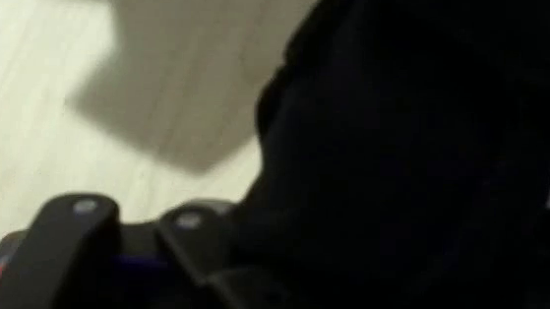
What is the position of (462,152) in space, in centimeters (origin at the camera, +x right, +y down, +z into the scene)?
(3.1, -0.1, 12.2)

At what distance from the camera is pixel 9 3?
0.735ft

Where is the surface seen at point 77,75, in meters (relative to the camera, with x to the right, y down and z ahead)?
(-0.071, -0.028, 0.253)

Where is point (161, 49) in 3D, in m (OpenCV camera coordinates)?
(-0.041, -0.038, 0.258)

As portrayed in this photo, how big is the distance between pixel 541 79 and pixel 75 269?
82 millimetres

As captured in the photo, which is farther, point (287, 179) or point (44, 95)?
point (44, 95)

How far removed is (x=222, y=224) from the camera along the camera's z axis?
0.433ft

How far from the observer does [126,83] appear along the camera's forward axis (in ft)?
0.867

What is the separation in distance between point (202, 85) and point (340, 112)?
0.518ft

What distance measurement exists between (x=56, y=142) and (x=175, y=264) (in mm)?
169

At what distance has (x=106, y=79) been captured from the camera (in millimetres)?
259

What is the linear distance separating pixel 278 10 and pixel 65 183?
4.40 inches

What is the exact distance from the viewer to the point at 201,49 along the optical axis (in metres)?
0.265

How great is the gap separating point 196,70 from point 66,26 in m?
0.054

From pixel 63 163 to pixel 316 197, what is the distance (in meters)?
0.182

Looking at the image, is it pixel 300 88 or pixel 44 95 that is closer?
pixel 300 88

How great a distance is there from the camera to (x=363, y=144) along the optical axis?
0.123 m

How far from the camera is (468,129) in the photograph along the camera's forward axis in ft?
0.400

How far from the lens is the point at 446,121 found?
4.79 inches

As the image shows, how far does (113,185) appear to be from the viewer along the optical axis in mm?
300
